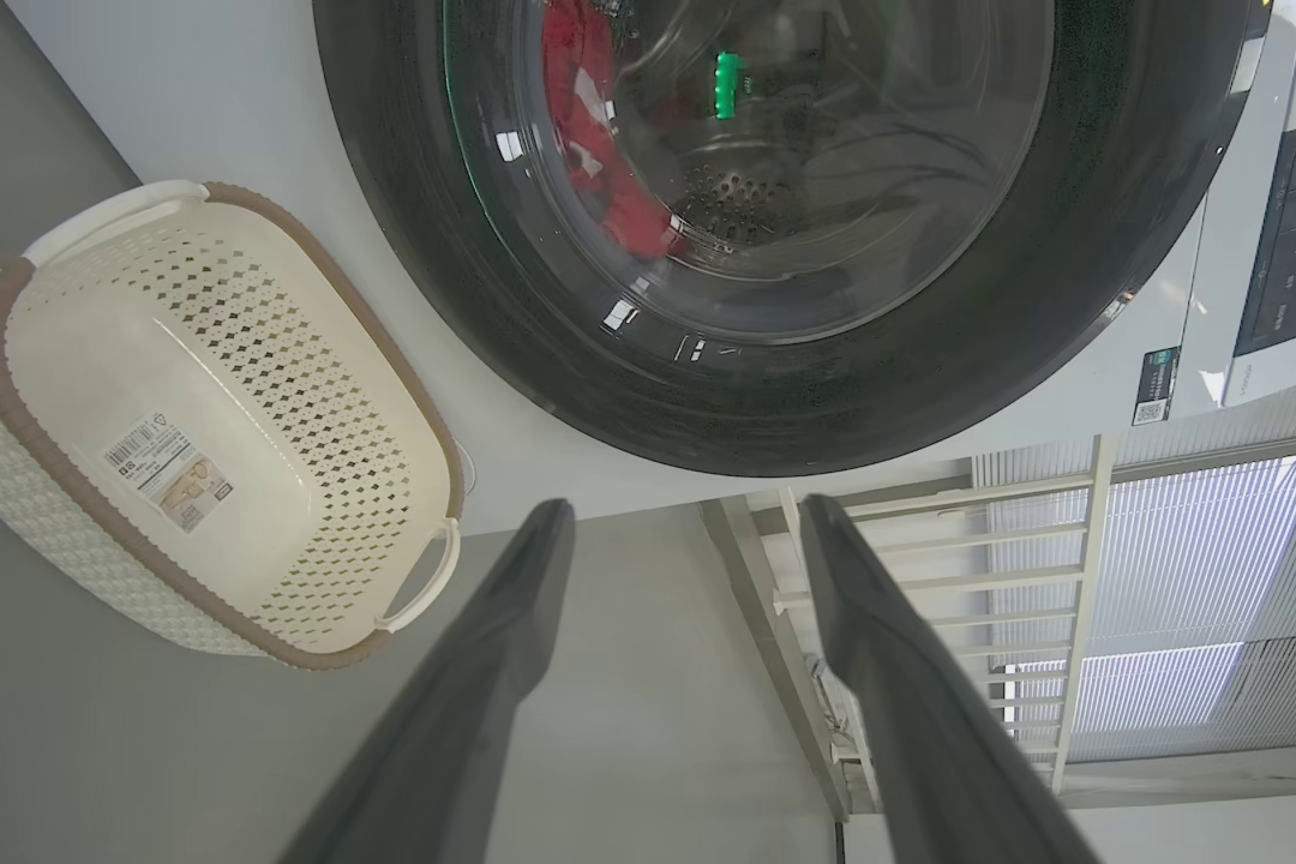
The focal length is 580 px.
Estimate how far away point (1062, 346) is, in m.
0.341
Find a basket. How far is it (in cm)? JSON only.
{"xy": [181, 415], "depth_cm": 41.4}
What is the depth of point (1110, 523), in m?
1.336
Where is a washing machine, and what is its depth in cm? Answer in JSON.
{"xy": [757, 241], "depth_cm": 42.3}
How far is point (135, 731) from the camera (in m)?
0.346
